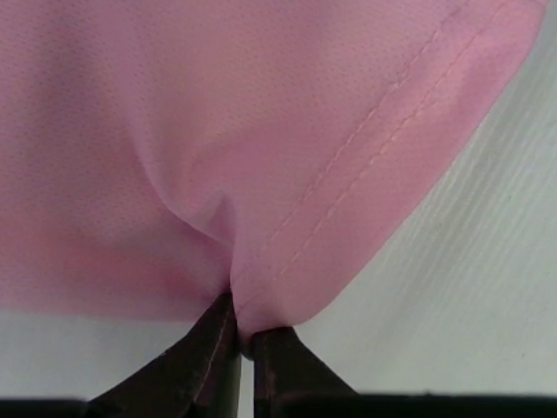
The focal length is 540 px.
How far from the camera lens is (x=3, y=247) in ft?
0.43

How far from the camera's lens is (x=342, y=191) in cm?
14.2

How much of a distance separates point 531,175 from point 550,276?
0.143 feet

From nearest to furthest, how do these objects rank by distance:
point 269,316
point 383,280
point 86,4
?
point 86,4, point 269,316, point 383,280

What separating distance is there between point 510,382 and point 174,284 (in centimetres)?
14.0

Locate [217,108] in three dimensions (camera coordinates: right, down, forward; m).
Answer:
(-0.015, -0.024, 0.133)

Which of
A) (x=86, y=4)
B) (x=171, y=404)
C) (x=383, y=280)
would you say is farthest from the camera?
(x=383, y=280)

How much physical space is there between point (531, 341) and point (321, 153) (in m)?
0.12

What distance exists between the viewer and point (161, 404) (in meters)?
0.07

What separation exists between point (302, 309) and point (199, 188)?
0.144 feet

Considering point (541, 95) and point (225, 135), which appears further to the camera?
point (541, 95)

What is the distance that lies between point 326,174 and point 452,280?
0.214 ft

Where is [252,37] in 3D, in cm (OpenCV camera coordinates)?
(-0.6, -4.0, 12.9)

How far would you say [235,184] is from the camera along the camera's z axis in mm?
138

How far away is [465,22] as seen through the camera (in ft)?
0.45

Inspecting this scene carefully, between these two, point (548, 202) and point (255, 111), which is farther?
point (548, 202)

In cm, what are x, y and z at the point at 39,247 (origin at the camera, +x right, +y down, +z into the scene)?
(-6.1, 1.0, 13.5)

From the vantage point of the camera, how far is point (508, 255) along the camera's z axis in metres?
0.18

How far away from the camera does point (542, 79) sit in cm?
15.4

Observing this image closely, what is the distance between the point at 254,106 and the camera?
0.442 ft

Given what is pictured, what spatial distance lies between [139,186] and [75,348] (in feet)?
0.17

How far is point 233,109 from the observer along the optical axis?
134 mm

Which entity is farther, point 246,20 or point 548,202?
point 548,202
